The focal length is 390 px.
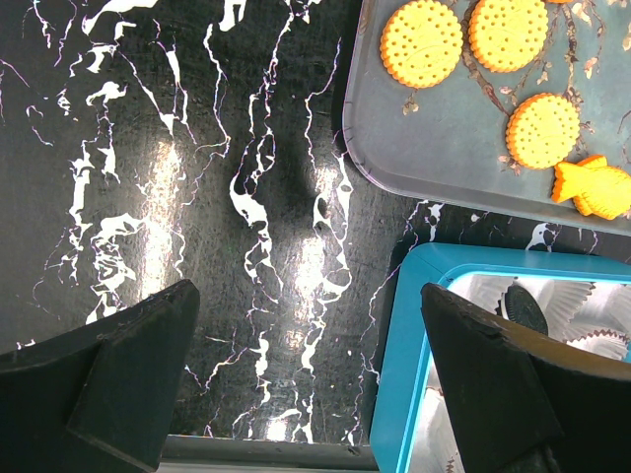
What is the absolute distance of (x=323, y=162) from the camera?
246mm

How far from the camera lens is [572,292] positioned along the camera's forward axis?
272mm

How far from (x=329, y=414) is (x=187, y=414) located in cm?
10.5

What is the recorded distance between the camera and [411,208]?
26.3 centimetres

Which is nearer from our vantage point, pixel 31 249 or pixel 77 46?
pixel 77 46

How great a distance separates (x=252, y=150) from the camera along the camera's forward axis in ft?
0.778

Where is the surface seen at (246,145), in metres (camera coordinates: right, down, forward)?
(-0.043, -0.058, 0.236)

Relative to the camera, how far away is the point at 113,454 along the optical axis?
86 millimetres

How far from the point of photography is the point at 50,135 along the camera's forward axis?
21.7 centimetres

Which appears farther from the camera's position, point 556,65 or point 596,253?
point 596,253

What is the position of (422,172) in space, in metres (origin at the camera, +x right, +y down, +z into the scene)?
(0.070, -0.044, 0.253)

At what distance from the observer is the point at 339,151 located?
0.805 feet

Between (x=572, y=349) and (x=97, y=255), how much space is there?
24.7 cm

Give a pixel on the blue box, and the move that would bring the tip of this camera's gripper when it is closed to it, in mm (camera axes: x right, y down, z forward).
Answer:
(404, 345), offset (60, 51, 106)

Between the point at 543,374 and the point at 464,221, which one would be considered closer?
the point at 543,374

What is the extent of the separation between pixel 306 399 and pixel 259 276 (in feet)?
0.342

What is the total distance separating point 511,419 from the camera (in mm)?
84

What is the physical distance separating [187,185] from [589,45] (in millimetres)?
273
